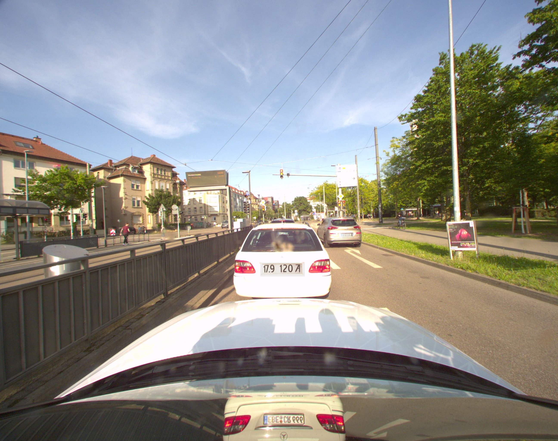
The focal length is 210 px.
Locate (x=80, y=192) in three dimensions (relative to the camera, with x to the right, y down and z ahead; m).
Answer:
(-28.28, -3.66, 29.12)

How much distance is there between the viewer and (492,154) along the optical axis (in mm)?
13231

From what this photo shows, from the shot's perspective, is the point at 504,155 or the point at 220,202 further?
the point at 220,202

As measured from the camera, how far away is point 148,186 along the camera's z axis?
4730cm

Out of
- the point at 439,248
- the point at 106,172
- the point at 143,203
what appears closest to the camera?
the point at 439,248

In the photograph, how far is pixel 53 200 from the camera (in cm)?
2746

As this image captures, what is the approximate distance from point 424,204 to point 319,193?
51.2 metres

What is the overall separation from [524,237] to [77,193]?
146 feet

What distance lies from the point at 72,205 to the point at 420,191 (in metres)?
42.8

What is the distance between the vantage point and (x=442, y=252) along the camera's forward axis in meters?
7.65

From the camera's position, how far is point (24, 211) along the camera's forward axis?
9810 mm

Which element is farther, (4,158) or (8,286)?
(4,158)

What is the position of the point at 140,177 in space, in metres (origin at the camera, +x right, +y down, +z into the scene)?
(-31.67, -9.20, 46.45)

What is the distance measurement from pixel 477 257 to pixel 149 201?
48.8 m

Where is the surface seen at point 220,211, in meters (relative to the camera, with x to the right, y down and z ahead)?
(-23.04, -2.80, 76.71)

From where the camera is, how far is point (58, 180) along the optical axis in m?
26.5

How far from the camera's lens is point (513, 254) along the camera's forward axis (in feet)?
21.1

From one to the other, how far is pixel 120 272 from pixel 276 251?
2.15 meters

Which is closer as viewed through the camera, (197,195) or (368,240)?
(368,240)

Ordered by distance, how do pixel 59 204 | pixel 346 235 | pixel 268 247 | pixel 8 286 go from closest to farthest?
pixel 268 247 → pixel 8 286 → pixel 346 235 → pixel 59 204

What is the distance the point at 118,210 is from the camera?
1752 inches

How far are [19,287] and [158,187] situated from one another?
49049 mm

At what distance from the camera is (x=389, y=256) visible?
8229 millimetres
